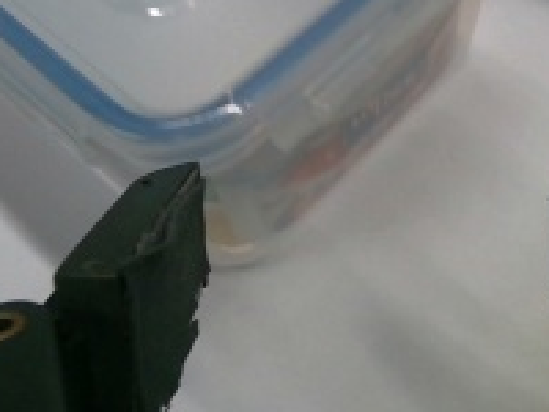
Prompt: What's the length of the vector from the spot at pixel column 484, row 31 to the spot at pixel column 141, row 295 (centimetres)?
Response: 16.4 centimeters

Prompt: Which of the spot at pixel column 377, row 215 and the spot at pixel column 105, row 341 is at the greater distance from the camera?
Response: the spot at pixel column 377, row 215

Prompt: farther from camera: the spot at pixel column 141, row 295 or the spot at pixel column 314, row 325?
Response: the spot at pixel column 314, row 325

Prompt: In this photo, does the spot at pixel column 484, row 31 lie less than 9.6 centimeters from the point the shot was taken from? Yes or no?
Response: no

